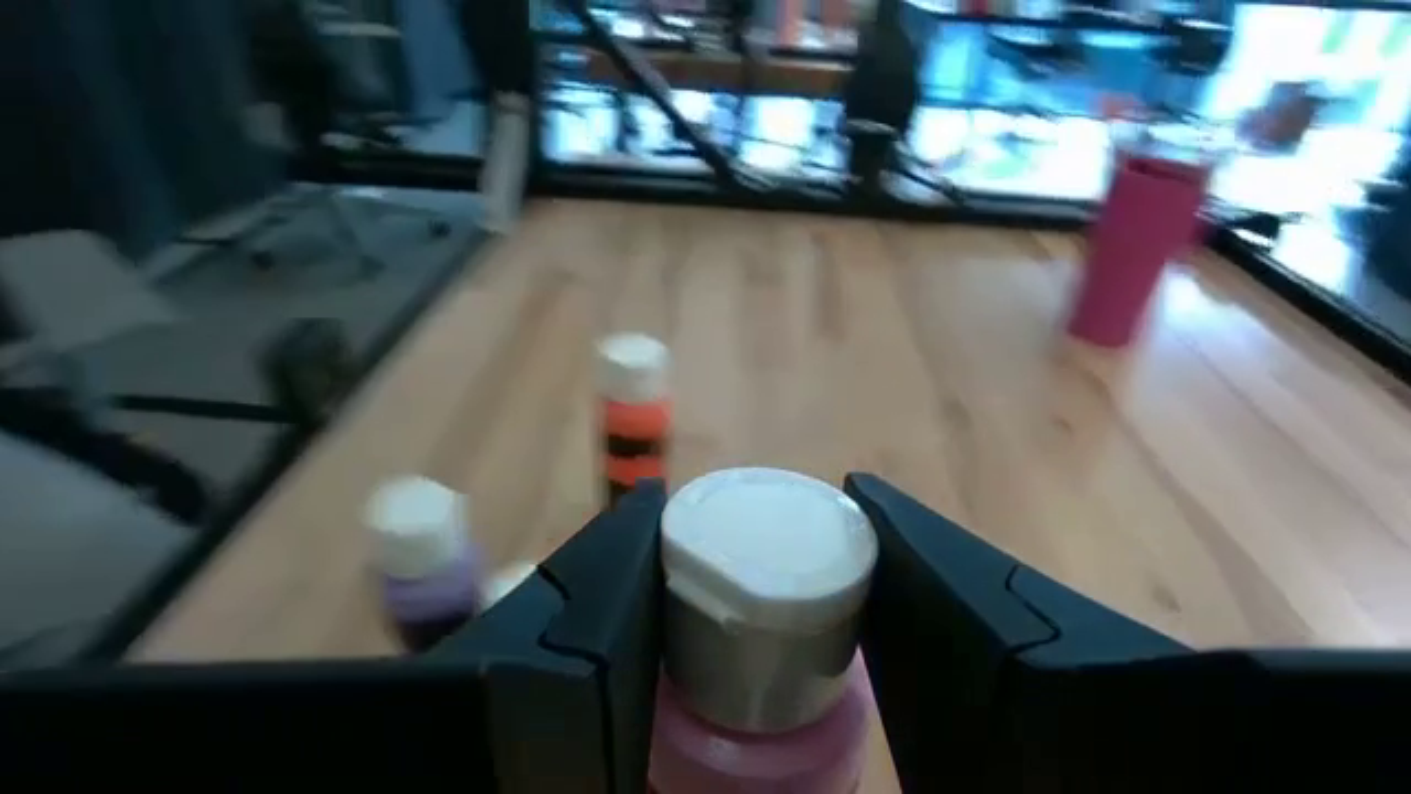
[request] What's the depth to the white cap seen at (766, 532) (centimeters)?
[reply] 8.7 centimetres
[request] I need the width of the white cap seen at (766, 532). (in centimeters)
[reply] 2.5 centimetres
